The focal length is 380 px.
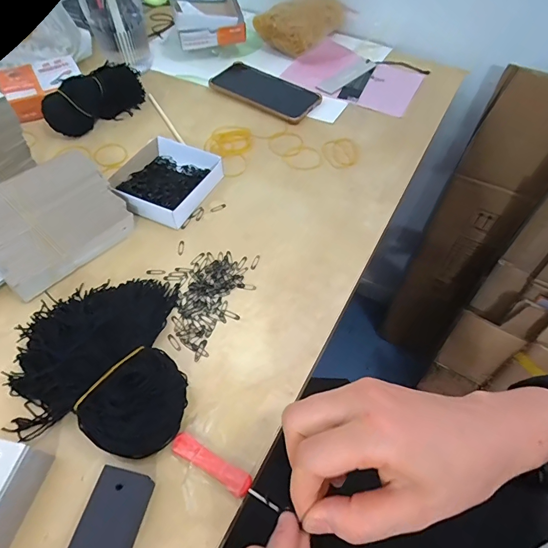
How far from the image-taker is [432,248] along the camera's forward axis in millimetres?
909

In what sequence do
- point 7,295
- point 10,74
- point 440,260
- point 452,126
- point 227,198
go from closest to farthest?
point 7,295 → point 227,198 → point 10,74 → point 452,126 → point 440,260

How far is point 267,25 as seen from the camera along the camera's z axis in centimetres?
65.6

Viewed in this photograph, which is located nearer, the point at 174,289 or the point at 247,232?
the point at 174,289

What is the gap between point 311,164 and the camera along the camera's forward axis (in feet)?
1.618

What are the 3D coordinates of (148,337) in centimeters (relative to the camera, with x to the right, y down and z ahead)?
(-10.8, 5.5, 32.7)

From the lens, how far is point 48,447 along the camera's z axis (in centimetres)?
28.7

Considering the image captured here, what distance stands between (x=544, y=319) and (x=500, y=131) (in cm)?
36.7

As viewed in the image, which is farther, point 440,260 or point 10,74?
point 440,260

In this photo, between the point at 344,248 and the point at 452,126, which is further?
the point at 452,126

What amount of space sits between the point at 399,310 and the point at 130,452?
851 mm

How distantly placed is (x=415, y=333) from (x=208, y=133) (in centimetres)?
73.3

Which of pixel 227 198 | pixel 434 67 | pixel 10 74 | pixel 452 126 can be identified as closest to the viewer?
pixel 227 198

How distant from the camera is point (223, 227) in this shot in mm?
428

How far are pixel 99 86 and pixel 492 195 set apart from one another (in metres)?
0.716

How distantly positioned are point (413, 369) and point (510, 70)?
0.804 m

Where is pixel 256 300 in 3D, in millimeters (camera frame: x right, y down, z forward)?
(-17, 26, 366)

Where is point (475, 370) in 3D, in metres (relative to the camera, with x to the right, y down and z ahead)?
(0.425, 0.204, 0.799)

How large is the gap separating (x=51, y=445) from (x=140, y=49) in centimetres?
61.4

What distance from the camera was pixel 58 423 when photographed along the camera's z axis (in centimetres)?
29.8

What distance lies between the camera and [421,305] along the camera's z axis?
3.176 feet

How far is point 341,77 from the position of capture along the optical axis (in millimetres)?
655

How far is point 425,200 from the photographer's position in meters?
0.926
